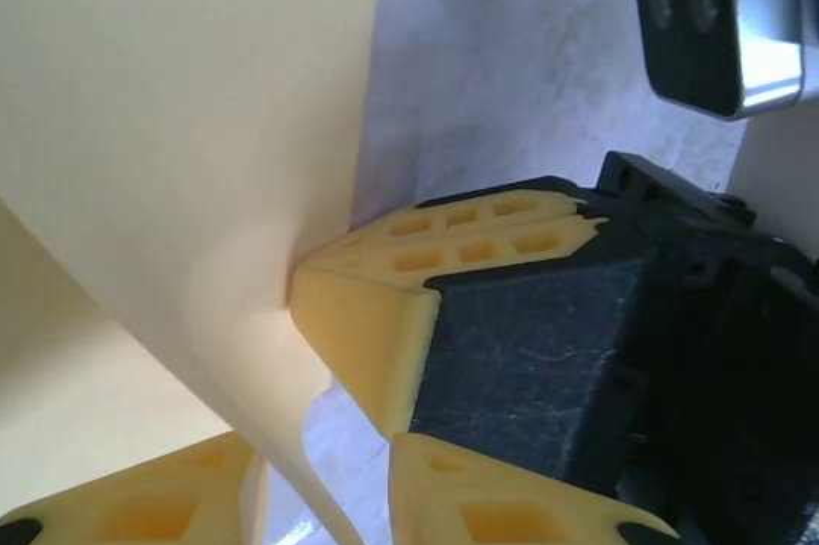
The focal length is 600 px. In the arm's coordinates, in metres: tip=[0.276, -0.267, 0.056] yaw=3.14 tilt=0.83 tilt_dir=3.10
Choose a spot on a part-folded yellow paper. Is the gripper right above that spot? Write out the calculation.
Part-folded yellow paper: pixel (138, 47)
Spot straight below the gripper: (177, 349)
Offset right in the image ~ 0.001 m
Offset up in the image ~ 0.058 m
Image right, in the arm's axes = (cos(yaw), sin(yaw)) = (cos(3.14), sin(3.14)) = (-1.000, 0.002)
Image up, in the arm's axes = (-sin(yaw), cos(yaw)) = (-0.002, -1.000)
Move = offset right * image right + offset up * image up = 0.001 * (-1.000, 0.002) + 0.058 * (-0.002, -1.000) = (-0.001, -0.058) m
Target = tip + move = (0.276, -0.267) + (-0.001, -0.058) = (0.275, -0.325) m
Length of the move = sqrt((-0.001)**2 + (-0.058)**2) = 0.058 m
Lined up (within 0.02 m)? 0.058 >= 0.02, so no
